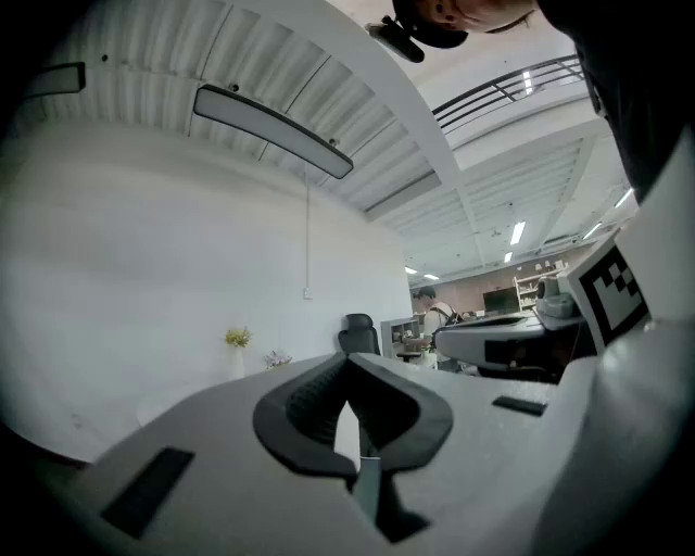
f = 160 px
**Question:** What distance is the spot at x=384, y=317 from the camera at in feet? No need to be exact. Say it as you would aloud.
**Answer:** Seven feet

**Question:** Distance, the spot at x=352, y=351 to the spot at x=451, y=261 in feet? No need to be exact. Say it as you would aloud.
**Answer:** Sixteen feet

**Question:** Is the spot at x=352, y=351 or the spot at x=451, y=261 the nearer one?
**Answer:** The spot at x=352, y=351

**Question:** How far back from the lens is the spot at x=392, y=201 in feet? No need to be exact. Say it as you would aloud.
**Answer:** Seven feet

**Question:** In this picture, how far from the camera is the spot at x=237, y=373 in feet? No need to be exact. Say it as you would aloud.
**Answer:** Two feet

